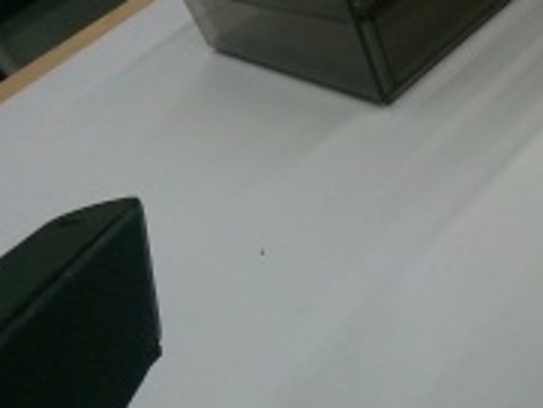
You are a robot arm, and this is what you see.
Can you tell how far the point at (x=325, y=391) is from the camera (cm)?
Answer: 16.4
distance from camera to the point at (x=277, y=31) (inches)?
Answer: 10.8
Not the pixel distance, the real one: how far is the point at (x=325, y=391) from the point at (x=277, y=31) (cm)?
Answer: 16.3
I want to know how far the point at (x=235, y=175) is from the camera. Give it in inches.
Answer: 10.0
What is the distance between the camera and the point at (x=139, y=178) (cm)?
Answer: 28.2
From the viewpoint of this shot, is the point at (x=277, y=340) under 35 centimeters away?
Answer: Yes.
